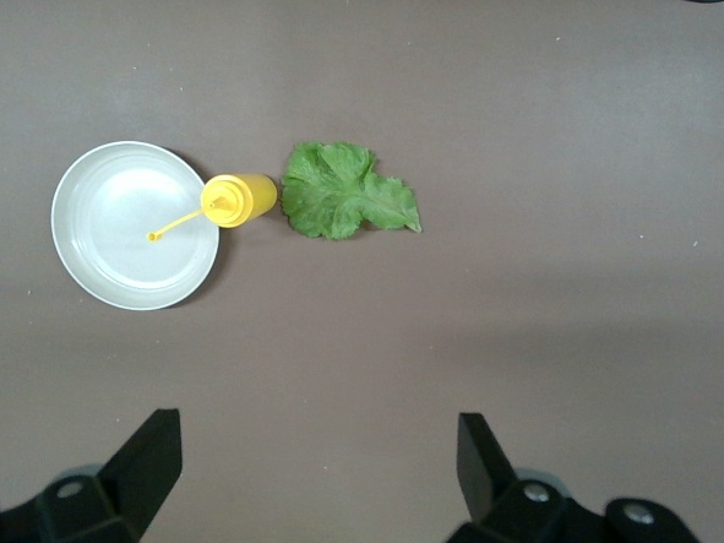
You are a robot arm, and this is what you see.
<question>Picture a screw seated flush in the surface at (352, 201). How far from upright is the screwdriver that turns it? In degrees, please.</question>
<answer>22°.</answer>
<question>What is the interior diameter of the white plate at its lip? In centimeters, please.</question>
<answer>18.4 cm.</answer>
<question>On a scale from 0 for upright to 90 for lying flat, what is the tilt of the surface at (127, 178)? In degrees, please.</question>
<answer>84°.</answer>
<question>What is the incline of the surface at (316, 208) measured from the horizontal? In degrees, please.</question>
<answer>4°.</answer>
